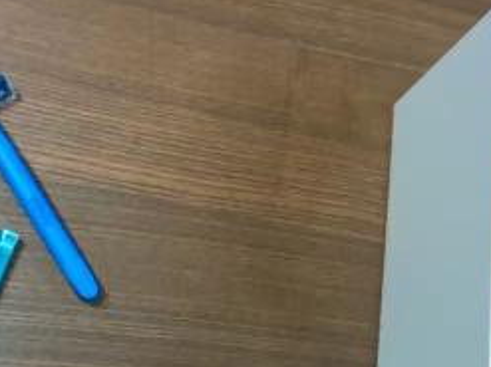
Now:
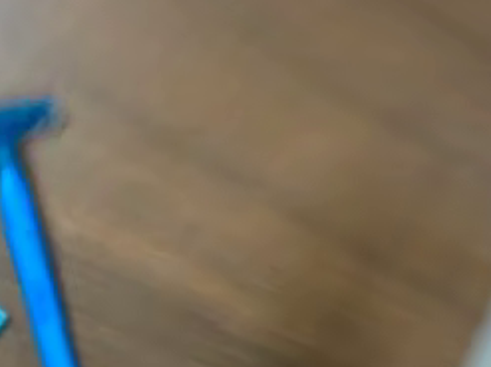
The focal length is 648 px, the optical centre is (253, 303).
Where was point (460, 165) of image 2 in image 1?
[320, 44]
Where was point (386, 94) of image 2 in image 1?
[244, 11]
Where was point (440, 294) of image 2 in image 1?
[345, 138]
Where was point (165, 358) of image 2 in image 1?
[150, 238]
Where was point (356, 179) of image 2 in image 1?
[246, 74]
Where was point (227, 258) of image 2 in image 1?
[170, 154]
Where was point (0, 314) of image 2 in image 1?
[15, 235]
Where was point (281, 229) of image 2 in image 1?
[203, 123]
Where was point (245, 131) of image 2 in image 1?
[151, 64]
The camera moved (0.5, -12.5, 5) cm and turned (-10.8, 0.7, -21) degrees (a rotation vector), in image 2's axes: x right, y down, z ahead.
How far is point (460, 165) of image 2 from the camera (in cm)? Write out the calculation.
In image 1: (320, 44)
Lens distortion: small
With the camera's turn undone = (320, 44) rotated by (10.8, -0.7, 21) degrees = (438, -62)
Shift in y = -62 - 165 = -227 px
Pixels from centre = -62 - 303 = -365 px
Depth = (focal length * move down - pixels from centre * move ahead) / shift = (648 * (-12.5) - (-365) * 5) / (-227) = (-8100 - (-1825)) / (-227) = -6275 / (-227) = 27.6 cm
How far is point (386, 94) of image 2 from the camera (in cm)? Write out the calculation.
In image 1: (244, 11)
Lens distortion: small
With the camera's turn undone = (244, 11) rotated by (10.8, -0.7, 21) degrees = (376, -131)
Shift in y = -131 - 94 = -225 px
Pixels from centre = -131 - 303 = -434 px
Depth = (focal length * move down - pixels from centre * move ahead) / shift = (648 * (-12.5) - (-434) * 5) / (-225) = (-8100 - (-2170)) / (-225) = -5930 / (-225) = 26.4 cm
